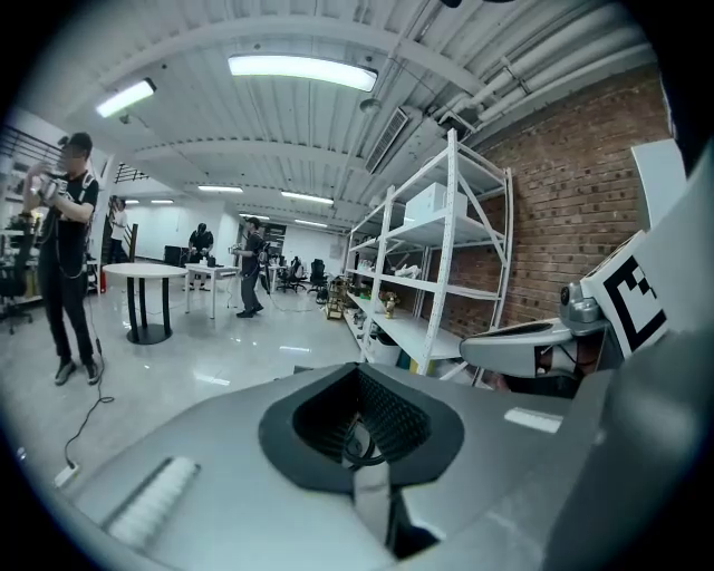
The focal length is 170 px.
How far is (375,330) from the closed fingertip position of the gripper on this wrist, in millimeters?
2145

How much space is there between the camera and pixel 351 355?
1967 millimetres

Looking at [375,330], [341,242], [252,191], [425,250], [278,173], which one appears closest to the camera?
[425,250]

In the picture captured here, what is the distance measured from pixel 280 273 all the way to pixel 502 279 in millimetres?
5587

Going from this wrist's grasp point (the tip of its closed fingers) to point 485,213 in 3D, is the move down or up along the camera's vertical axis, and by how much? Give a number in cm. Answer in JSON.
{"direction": "up", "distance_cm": 67.0}

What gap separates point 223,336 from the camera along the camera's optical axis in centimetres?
169.1

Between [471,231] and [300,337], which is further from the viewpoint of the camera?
[300,337]

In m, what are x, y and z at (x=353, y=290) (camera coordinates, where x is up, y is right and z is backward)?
(-0.141, -0.073, -2.929)

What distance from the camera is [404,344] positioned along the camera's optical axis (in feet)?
3.510

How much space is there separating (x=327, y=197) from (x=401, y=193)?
2633 mm

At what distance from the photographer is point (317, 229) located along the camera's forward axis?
5.321m

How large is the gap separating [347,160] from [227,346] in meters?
3.007

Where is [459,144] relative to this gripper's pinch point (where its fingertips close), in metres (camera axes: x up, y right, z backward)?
(0.904, 0.618, -0.659)

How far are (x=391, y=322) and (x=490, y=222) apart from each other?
4.157 ft

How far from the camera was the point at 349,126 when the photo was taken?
5.847ft

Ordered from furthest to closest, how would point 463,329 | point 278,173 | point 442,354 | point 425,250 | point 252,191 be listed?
point 252,191, point 278,173, point 425,250, point 463,329, point 442,354

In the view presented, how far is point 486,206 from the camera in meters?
1.216

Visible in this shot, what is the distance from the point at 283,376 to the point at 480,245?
81.67 inches

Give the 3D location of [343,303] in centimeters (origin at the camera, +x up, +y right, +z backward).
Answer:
(-44.8, -29.6, -347.8)

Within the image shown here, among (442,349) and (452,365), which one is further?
(452,365)

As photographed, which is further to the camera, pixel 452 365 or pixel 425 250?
pixel 425 250

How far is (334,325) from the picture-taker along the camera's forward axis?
2.969 m

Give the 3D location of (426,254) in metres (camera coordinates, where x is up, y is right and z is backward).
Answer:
(0.323, 0.809, -1.870)

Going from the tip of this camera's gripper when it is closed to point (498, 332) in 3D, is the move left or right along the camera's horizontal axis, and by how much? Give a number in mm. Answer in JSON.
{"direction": "right", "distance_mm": 150}

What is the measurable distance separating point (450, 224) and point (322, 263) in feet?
16.377

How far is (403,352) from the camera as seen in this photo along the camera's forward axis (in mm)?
1426

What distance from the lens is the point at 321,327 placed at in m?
2.743
